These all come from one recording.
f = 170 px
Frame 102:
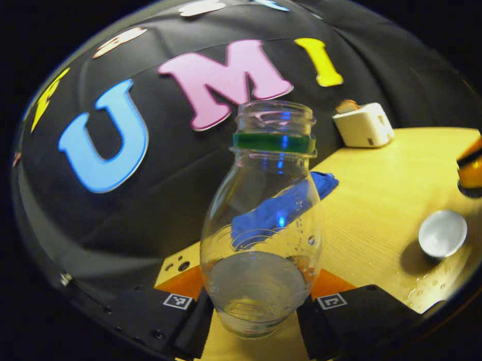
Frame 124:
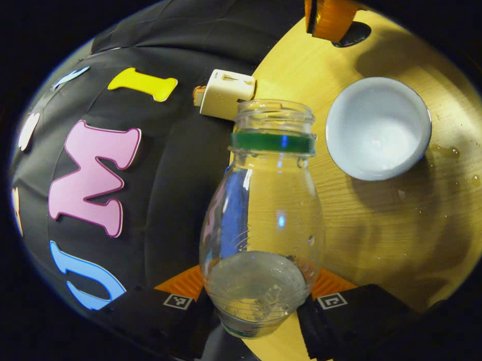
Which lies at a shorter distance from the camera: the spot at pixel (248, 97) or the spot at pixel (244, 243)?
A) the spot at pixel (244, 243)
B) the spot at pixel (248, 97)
A
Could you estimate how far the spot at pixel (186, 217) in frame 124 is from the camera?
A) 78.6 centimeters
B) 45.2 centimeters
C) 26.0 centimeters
B
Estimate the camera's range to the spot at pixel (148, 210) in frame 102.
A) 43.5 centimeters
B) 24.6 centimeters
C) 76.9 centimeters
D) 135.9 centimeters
A
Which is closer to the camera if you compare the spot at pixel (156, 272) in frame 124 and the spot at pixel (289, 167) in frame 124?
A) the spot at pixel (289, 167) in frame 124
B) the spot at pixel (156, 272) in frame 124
A
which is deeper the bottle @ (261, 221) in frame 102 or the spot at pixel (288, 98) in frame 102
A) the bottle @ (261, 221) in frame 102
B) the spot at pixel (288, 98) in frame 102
B
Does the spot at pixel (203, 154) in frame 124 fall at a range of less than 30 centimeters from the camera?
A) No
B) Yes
A
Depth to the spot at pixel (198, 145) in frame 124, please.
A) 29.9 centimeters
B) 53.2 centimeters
B
